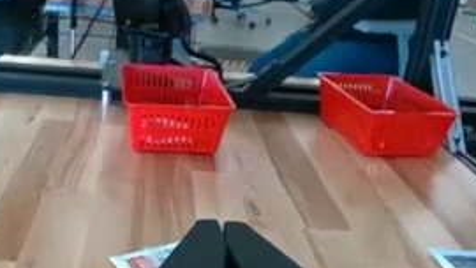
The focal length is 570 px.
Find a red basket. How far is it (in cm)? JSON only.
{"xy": [390, 117], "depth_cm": 62.8}
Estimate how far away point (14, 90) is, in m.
0.769
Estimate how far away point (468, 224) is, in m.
0.511
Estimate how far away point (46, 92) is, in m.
0.770
